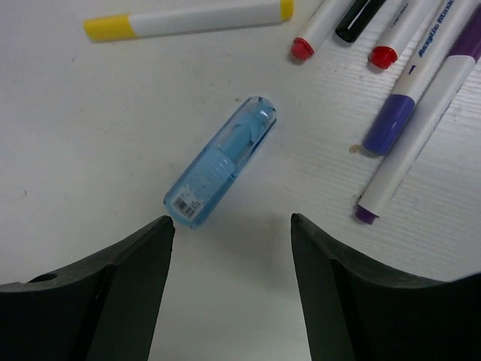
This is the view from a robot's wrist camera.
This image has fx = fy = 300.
Suppose the red-capped white marker at 323,22 stays put and the purple-capped white marker at 464,53 gets nudged toward it. Seen from the camera, does the purple-capped white marker at 464,53 slide right or left? Answer: left
A crop window is centered on the red-capped white marker at 323,22. To re-center it on the purple-capped white marker at 464,53, which way should it slide, left or right? Answer: right
